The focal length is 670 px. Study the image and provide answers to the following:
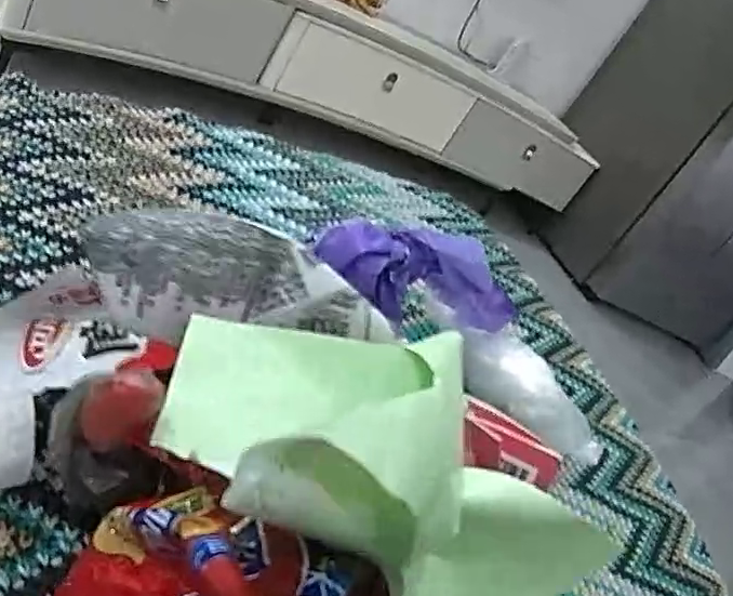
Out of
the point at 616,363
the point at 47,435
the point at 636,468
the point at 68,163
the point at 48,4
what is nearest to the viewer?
the point at 47,435

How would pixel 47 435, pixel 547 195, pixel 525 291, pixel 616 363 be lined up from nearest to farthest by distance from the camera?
pixel 47 435 < pixel 525 291 < pixel 616 363 < pixel 547 195

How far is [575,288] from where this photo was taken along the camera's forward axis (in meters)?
2.218

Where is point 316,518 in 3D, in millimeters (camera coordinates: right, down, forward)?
(-8, 37, 107)

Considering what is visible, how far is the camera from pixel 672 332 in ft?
8.216

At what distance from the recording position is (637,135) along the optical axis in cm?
210.9

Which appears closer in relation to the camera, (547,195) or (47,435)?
(47,435)

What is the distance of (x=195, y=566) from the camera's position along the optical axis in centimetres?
10.4

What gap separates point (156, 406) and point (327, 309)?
4.6cm

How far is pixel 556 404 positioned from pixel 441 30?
193.3 cm

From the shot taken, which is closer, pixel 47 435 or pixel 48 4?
pixel 47 435

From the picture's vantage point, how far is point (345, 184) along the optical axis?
0.407 m

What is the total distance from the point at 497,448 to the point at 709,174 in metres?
2.129

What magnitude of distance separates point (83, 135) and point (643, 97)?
7.257 ft

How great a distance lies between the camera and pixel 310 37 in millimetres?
1579

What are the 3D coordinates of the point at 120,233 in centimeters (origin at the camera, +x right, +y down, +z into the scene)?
(-5.6, -1.7, 14.8)

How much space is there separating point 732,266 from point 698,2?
99.2 cm

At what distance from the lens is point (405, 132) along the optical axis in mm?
1877

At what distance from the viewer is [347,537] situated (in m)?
0.109

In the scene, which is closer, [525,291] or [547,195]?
[525,291]

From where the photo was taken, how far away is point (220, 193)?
0.316 metres

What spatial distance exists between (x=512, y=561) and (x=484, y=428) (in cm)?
3.8

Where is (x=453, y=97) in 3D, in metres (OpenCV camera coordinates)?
(0.257, -0.584, 1.848)
